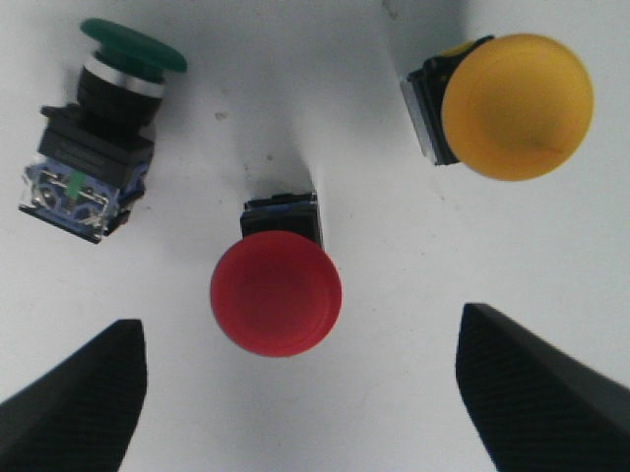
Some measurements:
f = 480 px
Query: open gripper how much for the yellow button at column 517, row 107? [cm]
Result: I'd estimate 3.7 cm.
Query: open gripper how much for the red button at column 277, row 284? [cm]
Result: I'd estimate 3.8 cm.
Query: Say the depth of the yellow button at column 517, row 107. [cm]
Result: 12.4 cm from the camera.
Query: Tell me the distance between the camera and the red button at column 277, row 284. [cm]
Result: Roughly 13.6 cm.
